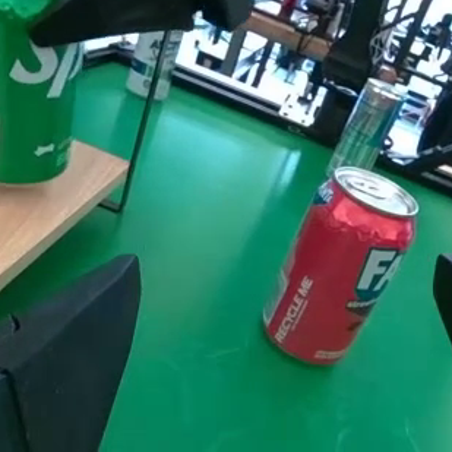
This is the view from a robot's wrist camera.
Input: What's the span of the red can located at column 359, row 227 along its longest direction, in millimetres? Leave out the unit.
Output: 135
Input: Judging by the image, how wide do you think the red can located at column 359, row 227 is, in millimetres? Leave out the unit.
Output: 63
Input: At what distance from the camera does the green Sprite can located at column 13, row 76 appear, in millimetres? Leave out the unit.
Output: 253
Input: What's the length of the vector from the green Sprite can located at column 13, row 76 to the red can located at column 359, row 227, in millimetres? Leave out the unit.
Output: 210
